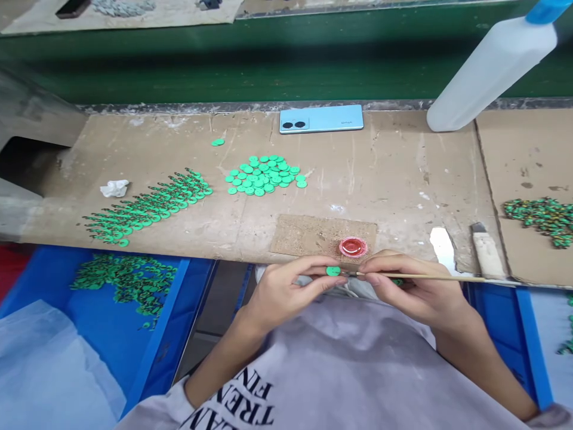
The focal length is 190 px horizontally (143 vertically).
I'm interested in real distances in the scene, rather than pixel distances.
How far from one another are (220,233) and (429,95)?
1.764 ft

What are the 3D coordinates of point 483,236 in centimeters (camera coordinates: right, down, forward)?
(29.2, 4.3, 26.2)

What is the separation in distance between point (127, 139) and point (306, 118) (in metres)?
0.393

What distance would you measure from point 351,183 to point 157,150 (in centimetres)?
40.9

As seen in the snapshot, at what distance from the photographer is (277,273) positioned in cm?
20.5

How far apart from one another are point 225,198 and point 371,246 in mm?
275

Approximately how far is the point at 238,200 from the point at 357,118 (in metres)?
0.304

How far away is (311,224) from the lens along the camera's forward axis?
12.33 inches

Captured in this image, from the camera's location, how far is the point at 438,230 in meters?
0.283

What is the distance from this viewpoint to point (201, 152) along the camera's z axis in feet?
1.295

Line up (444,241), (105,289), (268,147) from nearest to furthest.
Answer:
(444,241), (268,147), (105,289)

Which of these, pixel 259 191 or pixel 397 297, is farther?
pixel 259 191

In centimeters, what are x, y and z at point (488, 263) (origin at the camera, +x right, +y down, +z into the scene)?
(28.5, 9.1, 25.0)

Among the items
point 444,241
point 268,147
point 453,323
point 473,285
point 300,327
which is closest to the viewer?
point 453,323

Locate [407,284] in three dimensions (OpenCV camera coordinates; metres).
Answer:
(0.127, 0.097, 0.192)

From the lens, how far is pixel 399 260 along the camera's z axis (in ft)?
0.545

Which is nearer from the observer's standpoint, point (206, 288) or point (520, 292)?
point (520, 292)

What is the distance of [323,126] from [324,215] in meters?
0.230

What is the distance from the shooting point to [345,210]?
31.3cm

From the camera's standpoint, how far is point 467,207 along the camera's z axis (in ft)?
0.937

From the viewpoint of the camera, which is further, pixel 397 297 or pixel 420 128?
pixel 420 128

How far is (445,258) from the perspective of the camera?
0.884 ft

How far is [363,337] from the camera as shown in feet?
0.968
